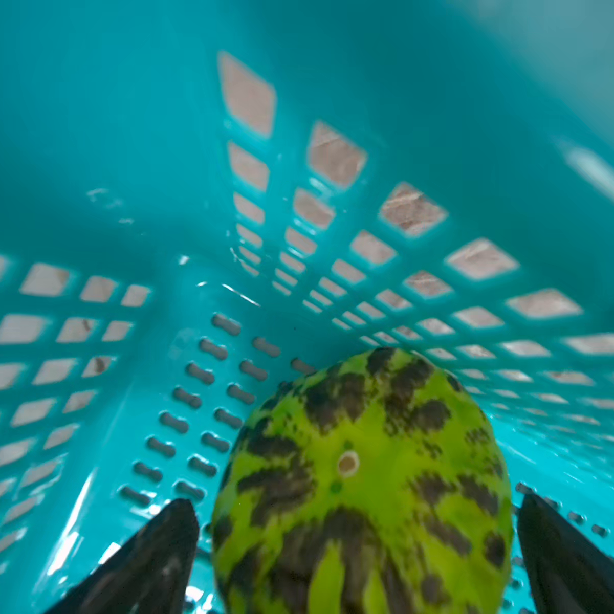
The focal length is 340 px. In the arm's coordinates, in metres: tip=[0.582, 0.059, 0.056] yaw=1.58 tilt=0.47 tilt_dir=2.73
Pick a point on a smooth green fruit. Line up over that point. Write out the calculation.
Smooth green fruit: pixel (362, 510)
Where the gripper would land: (358, 514)
Offset right in the picture ~ -0.004 m
Offset up in the picture ~ 0.014 m
Picture right, in the arm's axes = (cos(yaw), sin(yaw)) = (cos(1.58), sin(1.58)) = (-0.009, 1.000)
Picture up, in the arm's axes = (-sin(yaw), cos(yaw)) = (-1.000, -0.009)
Move = offset right * picture right + offset up * picture up = -0.004 * (-0.009, 1.000) + 0.014 * (-1.000, -0.009) = (-0.014, -0.004) m
Goal = tip + move = (0.582, 0.059) + (-0.014, -0.004) = (0.568, 0.055) m
Distance to move = sqrt((-0.014)**2 + (-0.004)**2) = 0.015 m
Lined up to begin with (within 0.02 m)? 0.015 < 0.02, so yes
